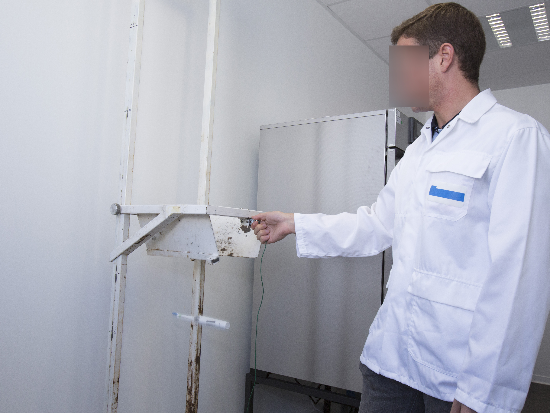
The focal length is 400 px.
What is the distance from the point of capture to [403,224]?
0.97m

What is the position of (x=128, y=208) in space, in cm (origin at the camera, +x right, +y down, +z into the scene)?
(-47, 1, 129)

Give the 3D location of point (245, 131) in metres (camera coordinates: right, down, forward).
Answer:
(-0.15, -0.39, 2.09)

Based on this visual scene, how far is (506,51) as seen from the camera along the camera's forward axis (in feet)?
10.3

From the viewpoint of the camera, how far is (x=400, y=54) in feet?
3.40

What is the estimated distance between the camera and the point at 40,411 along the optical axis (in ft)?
4.17

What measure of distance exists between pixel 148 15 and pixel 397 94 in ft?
3.53

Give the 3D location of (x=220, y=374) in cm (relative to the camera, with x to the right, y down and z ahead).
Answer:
(-26, 79, 191)

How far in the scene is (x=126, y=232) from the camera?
1333 millimetres

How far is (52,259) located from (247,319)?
104 cm

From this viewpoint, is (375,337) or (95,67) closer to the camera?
(375,337)

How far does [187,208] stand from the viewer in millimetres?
1131

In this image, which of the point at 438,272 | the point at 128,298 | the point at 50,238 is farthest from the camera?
the point at 128,298

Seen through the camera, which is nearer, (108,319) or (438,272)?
(438,272)

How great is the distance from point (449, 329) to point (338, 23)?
258 cm

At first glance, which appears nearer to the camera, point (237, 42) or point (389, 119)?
point (389, 119)

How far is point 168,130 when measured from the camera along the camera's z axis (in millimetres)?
1684

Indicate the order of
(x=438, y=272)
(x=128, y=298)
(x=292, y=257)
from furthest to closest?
(x=292, y=257) > (x=128, y=298) > (x=438, y=272)

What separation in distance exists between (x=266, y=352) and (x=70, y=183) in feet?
3.82

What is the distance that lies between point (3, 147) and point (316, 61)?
1.96m

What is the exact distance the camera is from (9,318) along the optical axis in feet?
3.95

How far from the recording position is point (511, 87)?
3764mm

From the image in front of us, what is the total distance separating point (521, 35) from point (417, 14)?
2.45 m
